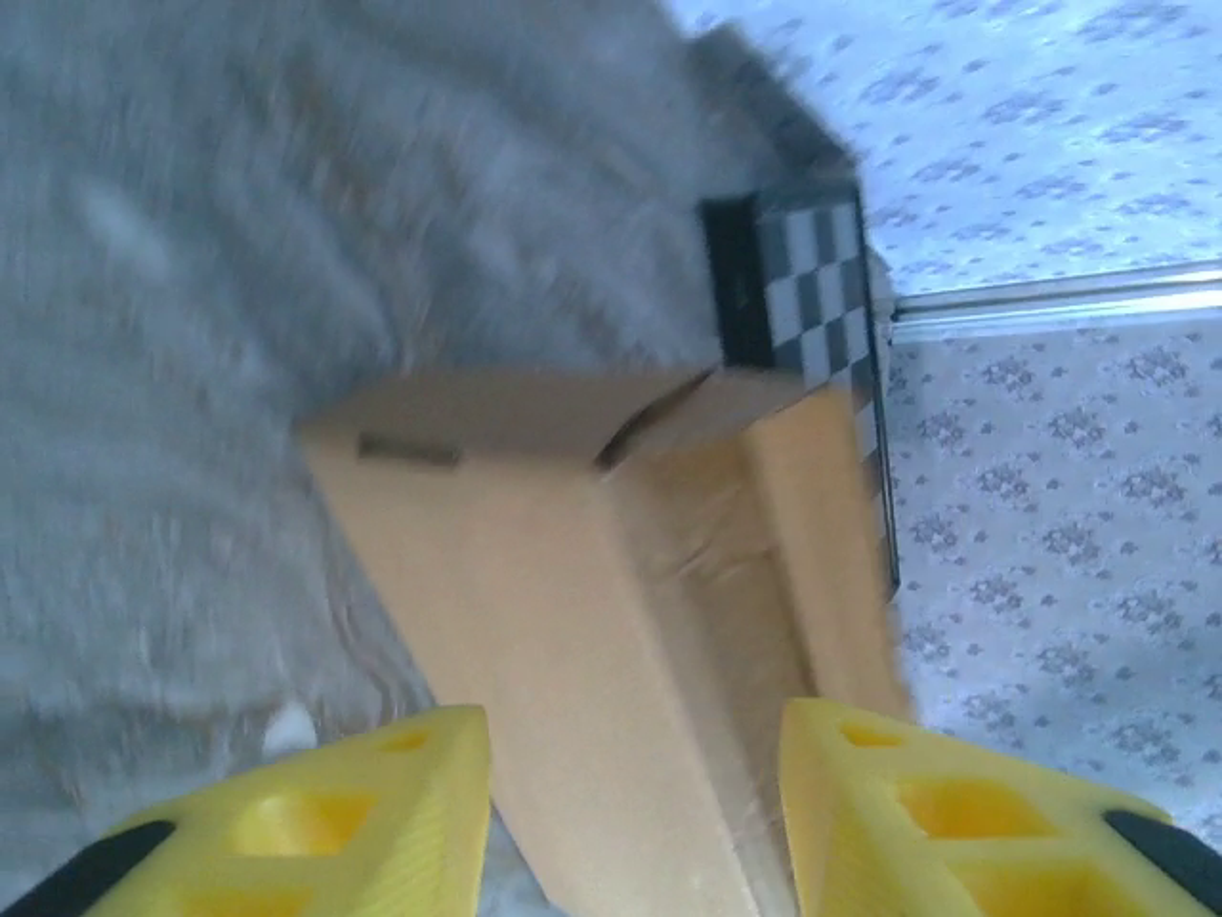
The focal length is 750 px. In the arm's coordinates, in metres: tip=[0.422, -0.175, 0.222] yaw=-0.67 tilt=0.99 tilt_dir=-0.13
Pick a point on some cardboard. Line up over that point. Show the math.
Cardboard: at (621, 562)
Going straight down, the gripper lands at: (72, 578)
Offset right in the image ≈ 0.065 m
Offset up in the image ≈ 0.012 m
Image right, in the arm's axes = (cos(yaw), sin(yaw)) = (cos(-0.67), sin(-0.67)) = (0.784, -0.621)
Image up, in the arm's axes = (-sin(yaw), cos(yaw)) = (0.621, 0.784)
Move = offset right · image right + offset up · image up = 0.065 · (0.784, -0.621) + 0.012 · (0.621, 0.784) = (0.058, -0.031) m
Goal = tip + move = (0.422, -0.175) + (0.058, -0.031) = (0.480, -0.206) m
Length of the move = √(0.058² + (-0.031)²) = 0.066 m
Lined up to begin with (within 0.02 m)? 0.066 ≥ 0.02, so no
